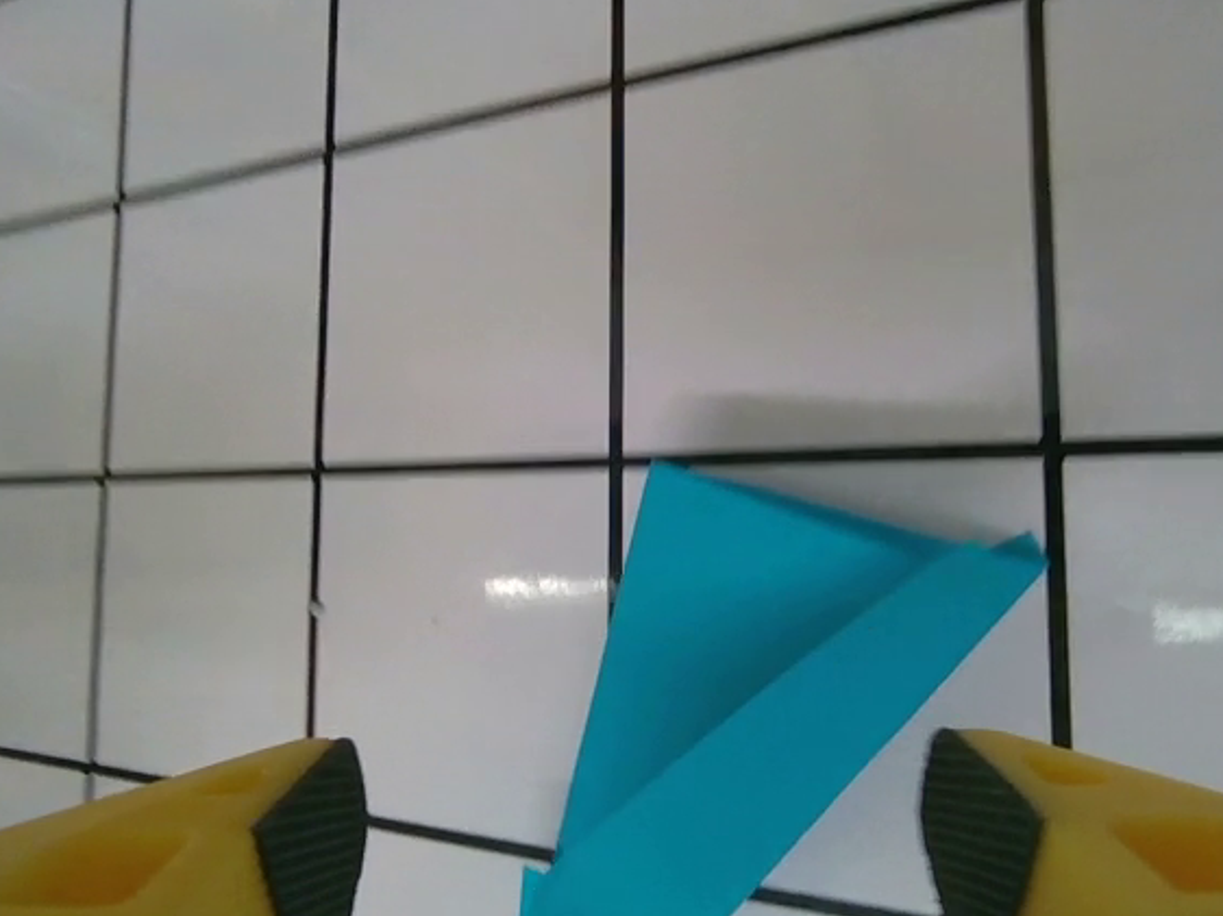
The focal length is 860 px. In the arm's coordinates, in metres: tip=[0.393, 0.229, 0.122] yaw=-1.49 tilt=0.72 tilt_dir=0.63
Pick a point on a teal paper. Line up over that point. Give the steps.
Teal paper: at (786, 627)
Where the gripper would land: (826, 682)
Offset right in the image ≈ -0.009 m
Offset up in the image ≈ 0.011 m
Image right, in the arm's axes = (cos(yaw), sin(yaw)) = (cos(-1.49), sin(-1.49)) = (0.081, -0.997)
Image up, in the arm's axes = (-sin(yaw), cos(yaw)) = (0.997, 0.081)
Move = offset right * image right + offset up * image up = -0.009 * (0.081, -0.997) + 0.011 * (0.997, 0.081) = (0.010, 0.010) m
Target = tip + move = (0.393, 0.229) + (0.010, 0.010) = (0.403, 0.239) m
Length of the move = sqrt(0.010^2 + 0.010^2) = 0.014 m
Lined up to begin with (within 0.02 m)? 0.014 < 0.02, so yes
